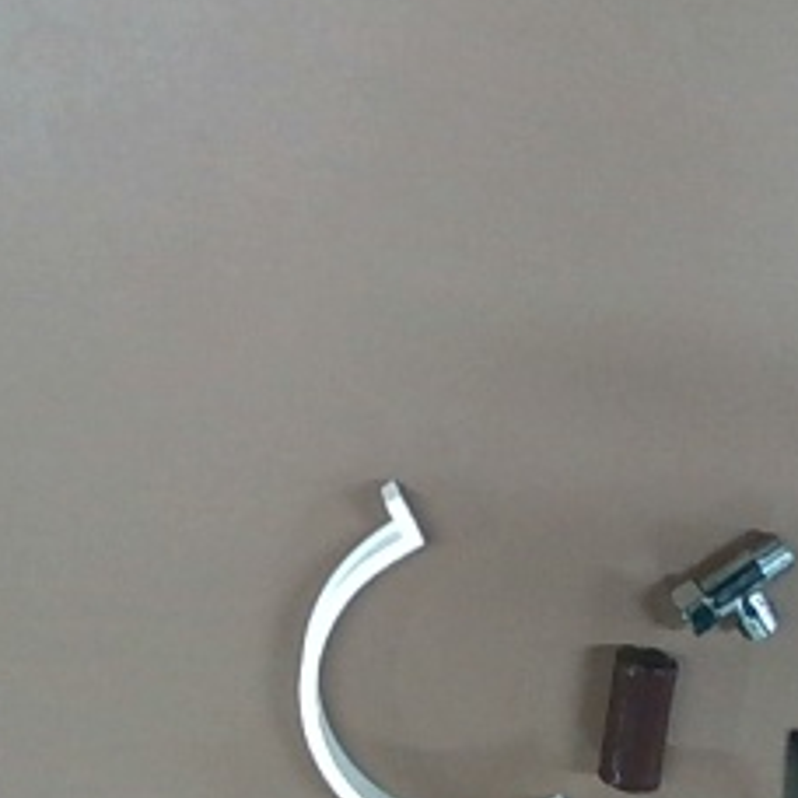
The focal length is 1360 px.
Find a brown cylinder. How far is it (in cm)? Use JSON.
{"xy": [642, 698], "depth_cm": 62.5}
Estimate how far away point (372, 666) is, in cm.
63.4
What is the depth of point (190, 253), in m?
0.607
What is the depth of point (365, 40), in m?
0.604
